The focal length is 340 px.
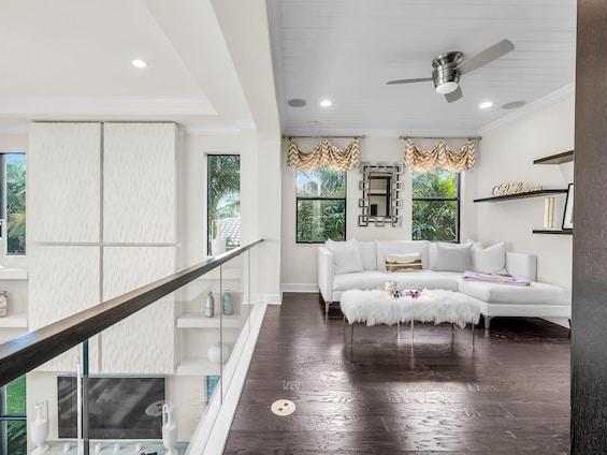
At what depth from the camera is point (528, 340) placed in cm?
327

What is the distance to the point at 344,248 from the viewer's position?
4.66m

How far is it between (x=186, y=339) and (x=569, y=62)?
3.96m

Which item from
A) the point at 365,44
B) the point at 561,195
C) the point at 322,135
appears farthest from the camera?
the point at 322,135

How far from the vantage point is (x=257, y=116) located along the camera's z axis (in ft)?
12.8

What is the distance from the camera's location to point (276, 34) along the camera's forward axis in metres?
2.53

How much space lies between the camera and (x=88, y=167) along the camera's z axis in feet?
14.7

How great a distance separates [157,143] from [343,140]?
2.77 metres

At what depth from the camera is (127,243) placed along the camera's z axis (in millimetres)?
4516

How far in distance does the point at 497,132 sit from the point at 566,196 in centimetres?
160

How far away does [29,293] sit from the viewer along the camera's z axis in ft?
14.5

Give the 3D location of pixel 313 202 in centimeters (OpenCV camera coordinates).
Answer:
(15, -41, 543)

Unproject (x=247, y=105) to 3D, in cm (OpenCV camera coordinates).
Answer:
(-64, -138, 378)

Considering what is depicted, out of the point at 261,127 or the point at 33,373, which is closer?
the point at 33,373

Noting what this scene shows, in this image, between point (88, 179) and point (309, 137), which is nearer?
point (88, 179)

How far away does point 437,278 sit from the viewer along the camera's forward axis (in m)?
4.24

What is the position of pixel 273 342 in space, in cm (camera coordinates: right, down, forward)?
(-28, 106, 307)

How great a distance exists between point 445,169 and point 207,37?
4.16m

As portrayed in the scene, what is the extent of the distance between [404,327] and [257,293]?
5.98ft

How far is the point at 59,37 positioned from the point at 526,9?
3.54 meters

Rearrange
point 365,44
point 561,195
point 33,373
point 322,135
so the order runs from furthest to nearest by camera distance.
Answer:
1. point 322,135
2. point 561,195
3. point 365,44
4. point 33,373

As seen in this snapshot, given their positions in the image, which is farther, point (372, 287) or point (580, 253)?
point (372, 287)

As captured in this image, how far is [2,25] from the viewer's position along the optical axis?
252 centimetres
